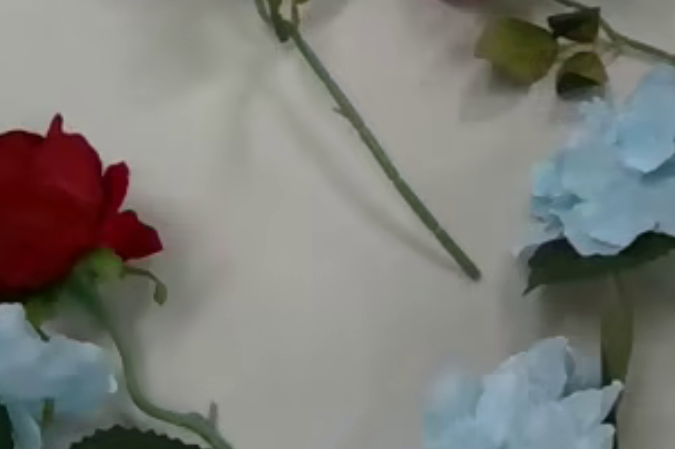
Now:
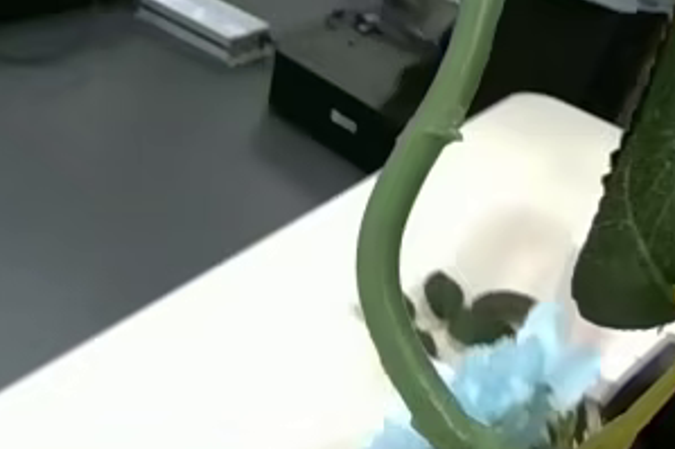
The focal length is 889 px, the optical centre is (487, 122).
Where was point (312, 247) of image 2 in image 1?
out of view
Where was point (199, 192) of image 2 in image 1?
out of view
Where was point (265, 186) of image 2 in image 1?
out of view
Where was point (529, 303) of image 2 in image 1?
out of view
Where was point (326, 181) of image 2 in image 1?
out of view
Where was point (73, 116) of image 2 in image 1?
out of view
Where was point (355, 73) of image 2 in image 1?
out of view
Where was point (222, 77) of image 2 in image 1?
out of view
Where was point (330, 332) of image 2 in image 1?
out of view
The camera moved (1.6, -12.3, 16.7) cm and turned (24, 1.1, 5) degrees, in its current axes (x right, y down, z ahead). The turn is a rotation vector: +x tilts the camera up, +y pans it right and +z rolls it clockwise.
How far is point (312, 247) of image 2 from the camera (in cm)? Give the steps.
Same point in image 1: out of view, so can't triangulate
Depth ≈ 70.2 cm
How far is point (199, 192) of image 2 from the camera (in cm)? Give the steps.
Same point in image 1: out of view, so can't triangulate
Depth ≈ 201.1 cm
